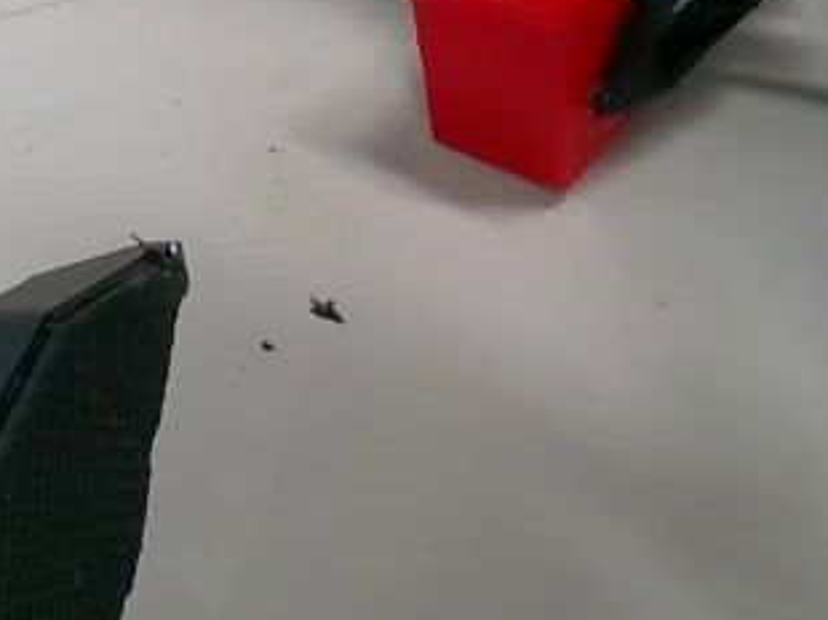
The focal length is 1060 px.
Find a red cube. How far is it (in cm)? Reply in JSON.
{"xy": [522, 1], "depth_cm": 17.5}
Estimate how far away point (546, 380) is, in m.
0.174
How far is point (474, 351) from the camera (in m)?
0.179
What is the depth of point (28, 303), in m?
0.079
